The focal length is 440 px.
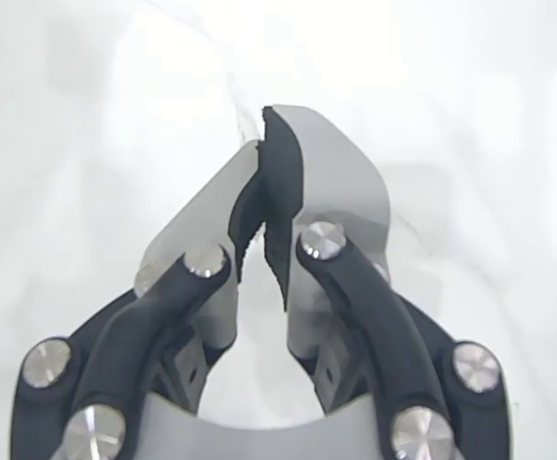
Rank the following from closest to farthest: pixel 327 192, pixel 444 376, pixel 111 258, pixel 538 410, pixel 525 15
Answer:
pixel 444 376, pixel 327 192, pixel 525 15, pixel 538 410, pixel 111 258

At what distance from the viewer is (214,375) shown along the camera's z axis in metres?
0.209

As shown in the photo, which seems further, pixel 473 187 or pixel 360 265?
pixel 473 187

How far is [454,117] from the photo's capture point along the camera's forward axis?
15.6 centimetres

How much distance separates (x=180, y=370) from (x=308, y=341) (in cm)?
2.6

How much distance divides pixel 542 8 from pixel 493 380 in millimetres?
137

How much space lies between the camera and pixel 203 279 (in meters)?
0.084

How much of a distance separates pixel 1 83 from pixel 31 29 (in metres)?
0.032

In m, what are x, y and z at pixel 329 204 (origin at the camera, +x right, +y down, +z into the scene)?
(0.011, -0.006, 0.099)

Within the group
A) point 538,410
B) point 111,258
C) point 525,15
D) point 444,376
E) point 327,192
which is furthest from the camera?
point 111,258

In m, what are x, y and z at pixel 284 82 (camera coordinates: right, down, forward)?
(0.001, -0.059, 0.168)

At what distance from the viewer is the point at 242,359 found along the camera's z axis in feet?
0.667

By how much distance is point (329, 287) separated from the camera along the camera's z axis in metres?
0.083

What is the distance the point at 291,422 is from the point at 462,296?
92mm

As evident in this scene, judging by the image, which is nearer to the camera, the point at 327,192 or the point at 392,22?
the point at 327,192

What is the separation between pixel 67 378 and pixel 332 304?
0.046 meters

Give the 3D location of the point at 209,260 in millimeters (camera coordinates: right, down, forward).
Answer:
(-14, 6, 86)

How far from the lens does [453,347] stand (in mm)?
78

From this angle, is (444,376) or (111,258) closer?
(444,376)

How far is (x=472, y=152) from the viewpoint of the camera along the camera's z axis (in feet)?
0.517

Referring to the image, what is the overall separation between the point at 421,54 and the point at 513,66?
33 mm

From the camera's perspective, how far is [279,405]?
20.2cm

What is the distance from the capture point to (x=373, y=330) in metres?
0.076
